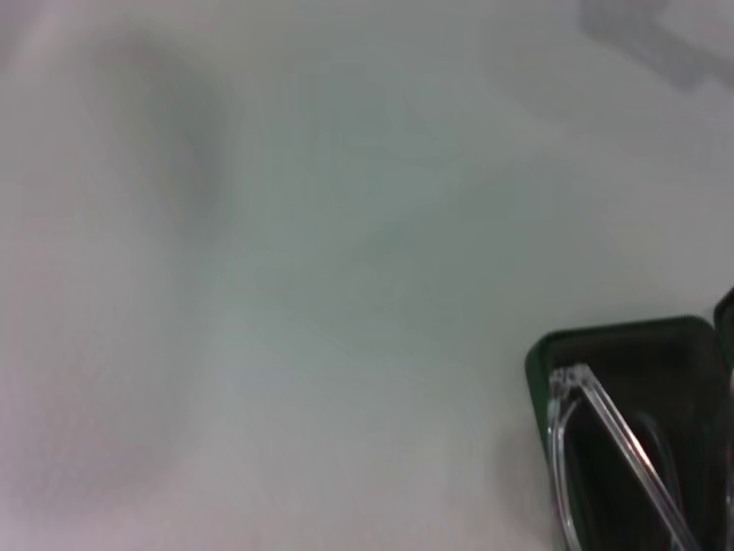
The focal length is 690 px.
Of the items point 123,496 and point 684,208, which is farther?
point 684,208

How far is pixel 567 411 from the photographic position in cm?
22.8

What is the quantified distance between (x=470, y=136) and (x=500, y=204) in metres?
0.033

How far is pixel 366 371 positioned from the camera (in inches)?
9.63

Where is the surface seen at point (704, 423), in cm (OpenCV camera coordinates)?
(10.9, 4.8, 23.2)

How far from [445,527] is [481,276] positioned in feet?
0.299

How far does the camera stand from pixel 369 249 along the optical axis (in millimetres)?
262

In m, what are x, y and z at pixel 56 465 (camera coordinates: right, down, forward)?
(-0.100, 0.059, 0.220)

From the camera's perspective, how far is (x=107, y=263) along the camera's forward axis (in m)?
0.247

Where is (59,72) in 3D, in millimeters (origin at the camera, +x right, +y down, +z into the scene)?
(-123, -80, 273)

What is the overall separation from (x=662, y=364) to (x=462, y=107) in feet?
0.424

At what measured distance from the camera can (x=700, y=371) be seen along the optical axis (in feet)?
0.784

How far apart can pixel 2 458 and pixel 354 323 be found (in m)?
0.120

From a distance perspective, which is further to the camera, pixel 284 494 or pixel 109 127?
pixel 109 127

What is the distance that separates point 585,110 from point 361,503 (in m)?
0.186

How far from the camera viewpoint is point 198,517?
0.722ft

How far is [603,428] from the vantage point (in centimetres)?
22.7

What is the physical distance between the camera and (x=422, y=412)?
0.792ft

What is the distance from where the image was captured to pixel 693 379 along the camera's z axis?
0.238m

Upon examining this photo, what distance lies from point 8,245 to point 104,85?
0.242 ft
